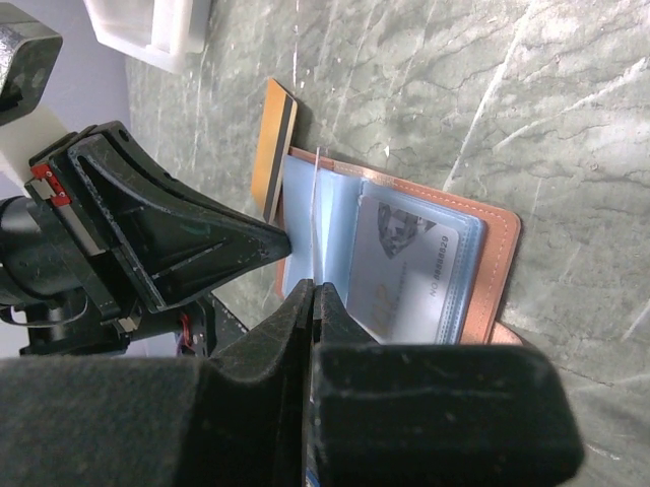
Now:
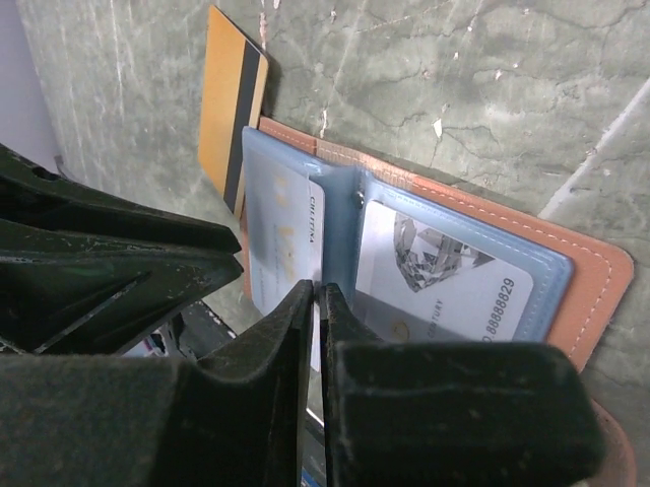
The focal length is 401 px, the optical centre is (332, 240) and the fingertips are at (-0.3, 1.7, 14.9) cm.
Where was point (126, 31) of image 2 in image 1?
[206, 109]
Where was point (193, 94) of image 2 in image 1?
[245, 147]
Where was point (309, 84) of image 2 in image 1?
[318, 132]
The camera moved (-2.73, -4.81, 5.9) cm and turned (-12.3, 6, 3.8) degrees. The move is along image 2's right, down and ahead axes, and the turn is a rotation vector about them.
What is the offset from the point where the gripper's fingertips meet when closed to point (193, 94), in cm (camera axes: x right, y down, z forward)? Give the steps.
Match in image 1: (245, 147)
Lens distortion: small
With the camera's turn undone = (245, 147) rotated by (12.3, -6, -3.8) degrees = (181, 54)
Parallax in y = 54 - 94 = -40 px
Pixels from centre = 54 - 240 = -186 px
Depth = (focal length · move down - pixels from centre · move ahead) / parallax = (401 · (-4.81) - (-186) · 5.9) / (-40) = (-1928.81 - (-1097.4)) / (-40) = -831.41 / (-40) = 20.8 cm
Right of the camera = (x - centre x) · depth / focal length = (193 - 332) · 20.8 / 401 = -7.2 cm
Down from the camera = (y - centre y) · depth / focal length = (94 - 240) · 20.8 / 401 = -7.6 cm
Offset = (right, down, depth) - fingertips = (-7.2, -7.6, 20.8) - (-0.3, 1.7, 14.9) = (-6.9, -9.3, 5.9) cm
Would closing now pinch that exact spot? no
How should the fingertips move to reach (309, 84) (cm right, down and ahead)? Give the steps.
Match in image 1: (318, 132)
Lens distortion: small
With the camera's turn undone = (318, 132) rotated by (12.3, -6, -3.8) degrees = (261, 33)
Parallax in y = 33 - 84 = -51 px
Pixels from centre = 33 - 240 = -207 px
Depth = (focal length · move down - pixels from centre · move ahead) / parallax = (401 · (-4.81) - (-207) · 5.9) / (-51) = (-1928.81 - (-1221.3)) / (-51) = -707.51 / (-51) = 13.9 cm
Right of the camera = (x - centre x) · depth / focal length = (309 - 332) · 13.9 / 401 = -0.8 cm
Down from the camera = (y - centre y) · depth / focal length = (84 - 240) · 13.9 / 401 = -5.4 cm
Offset = (right, down, depth) - fingertips = (-0.8, -5.4, 13.9) - (-0.3, 1.7, 14.9) = (-0.5, -7.1, -1.0) cm
Would closing now pinch that exact spot? no
